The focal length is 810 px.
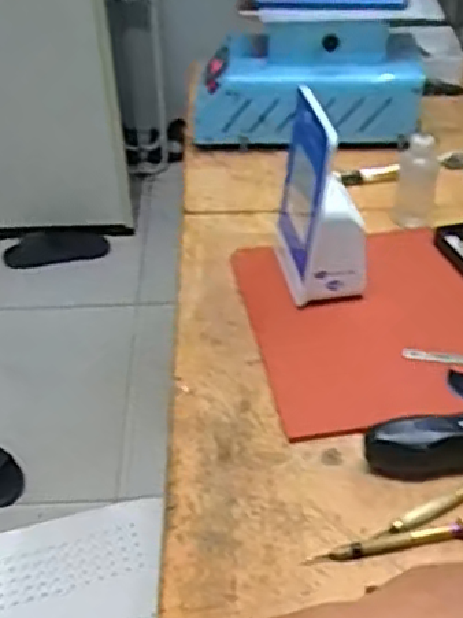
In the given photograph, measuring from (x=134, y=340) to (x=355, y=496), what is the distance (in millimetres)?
1274

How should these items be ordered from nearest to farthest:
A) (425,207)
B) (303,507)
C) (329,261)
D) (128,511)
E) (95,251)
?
(303,507) < (329,261) < (425,207) < (128,511) < (95,251)

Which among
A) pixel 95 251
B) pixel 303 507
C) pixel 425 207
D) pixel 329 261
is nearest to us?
pixel 303 507

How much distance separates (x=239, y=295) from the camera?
0.703 meters

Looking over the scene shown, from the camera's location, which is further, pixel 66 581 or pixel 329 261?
pixel 66 581

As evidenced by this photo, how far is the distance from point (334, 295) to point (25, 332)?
1.222 m

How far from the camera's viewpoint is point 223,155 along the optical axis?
0.899 metres

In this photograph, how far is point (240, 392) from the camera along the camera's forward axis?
0.618m

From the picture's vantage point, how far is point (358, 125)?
89.1cm

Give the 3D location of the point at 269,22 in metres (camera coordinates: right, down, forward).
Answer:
(0.038, -0.276, 0.853)

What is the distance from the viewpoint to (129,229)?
2.025 metres

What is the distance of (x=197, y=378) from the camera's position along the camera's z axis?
0.632m

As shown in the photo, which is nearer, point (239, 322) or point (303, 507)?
point (303, 507)

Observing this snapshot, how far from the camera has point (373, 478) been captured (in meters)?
0.541

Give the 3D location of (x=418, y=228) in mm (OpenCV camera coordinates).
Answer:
(175, -73, 777)

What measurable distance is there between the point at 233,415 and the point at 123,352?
118.3 cm

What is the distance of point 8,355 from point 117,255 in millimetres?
392

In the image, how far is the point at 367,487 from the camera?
538mm

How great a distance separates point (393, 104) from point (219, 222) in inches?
8.84

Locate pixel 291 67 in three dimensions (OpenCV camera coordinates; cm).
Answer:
(6.1, -23.8, 86.9)

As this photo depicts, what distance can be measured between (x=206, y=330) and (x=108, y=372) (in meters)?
1.083

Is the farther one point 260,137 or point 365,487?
point 260,137

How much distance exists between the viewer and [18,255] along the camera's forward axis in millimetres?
1948
